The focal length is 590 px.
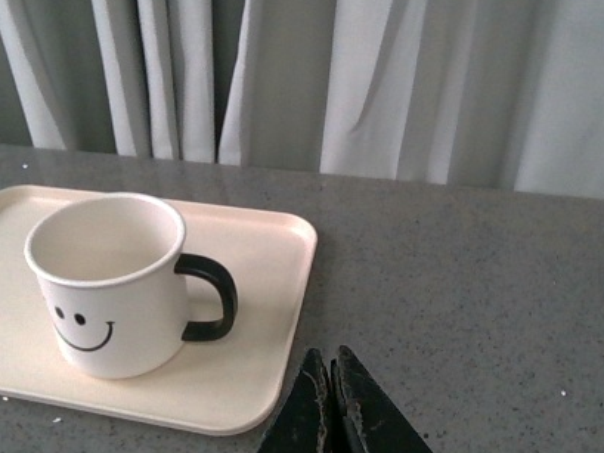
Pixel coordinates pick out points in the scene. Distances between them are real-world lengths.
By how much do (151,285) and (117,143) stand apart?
1.136ft

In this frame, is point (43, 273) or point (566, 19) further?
point (566, 19)

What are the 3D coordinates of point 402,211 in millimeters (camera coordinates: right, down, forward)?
(92, -13, 546)

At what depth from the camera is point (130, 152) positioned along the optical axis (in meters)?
0.625

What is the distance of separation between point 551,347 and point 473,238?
0.131 meters

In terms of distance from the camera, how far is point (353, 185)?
0.583 meters

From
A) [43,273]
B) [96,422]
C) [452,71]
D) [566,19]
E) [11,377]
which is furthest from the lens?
[452,71]

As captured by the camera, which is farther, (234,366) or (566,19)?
(566,19)

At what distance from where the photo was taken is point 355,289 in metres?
0.452

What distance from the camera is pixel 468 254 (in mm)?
494

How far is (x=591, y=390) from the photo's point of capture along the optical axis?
376 millimetres

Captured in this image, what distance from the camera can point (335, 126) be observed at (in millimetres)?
562

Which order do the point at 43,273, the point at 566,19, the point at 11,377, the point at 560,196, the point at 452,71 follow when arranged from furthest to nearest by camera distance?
the point at 560,196
the point at 452,71
the point at 566,19
the point at 11,377
the point at 43,273

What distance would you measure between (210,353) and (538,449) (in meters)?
0.208

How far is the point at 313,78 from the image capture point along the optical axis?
0.565 meters

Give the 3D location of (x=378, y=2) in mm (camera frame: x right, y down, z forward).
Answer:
(61, -178, 470)

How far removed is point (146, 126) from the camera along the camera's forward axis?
2.020 feet

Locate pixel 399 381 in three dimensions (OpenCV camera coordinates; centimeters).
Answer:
(6.2, 9.9, 37.8)

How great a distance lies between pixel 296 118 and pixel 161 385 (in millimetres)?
319

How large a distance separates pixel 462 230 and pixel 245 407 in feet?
0.872

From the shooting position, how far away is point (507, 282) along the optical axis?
464 mm

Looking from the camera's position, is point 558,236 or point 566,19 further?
point 558,236

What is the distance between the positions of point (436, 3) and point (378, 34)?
0.164ft
